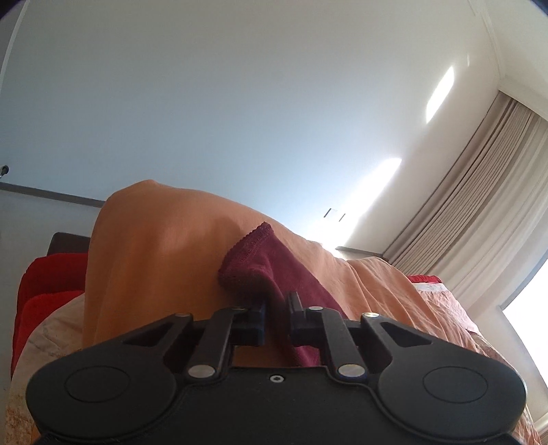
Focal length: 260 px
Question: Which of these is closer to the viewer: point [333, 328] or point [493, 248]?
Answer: point [333, 328]

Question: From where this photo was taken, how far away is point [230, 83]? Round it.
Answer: 95 cm

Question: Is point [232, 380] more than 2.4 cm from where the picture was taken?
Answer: yes

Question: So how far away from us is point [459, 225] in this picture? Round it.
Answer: 206 cm

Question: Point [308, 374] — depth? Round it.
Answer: 6 cm

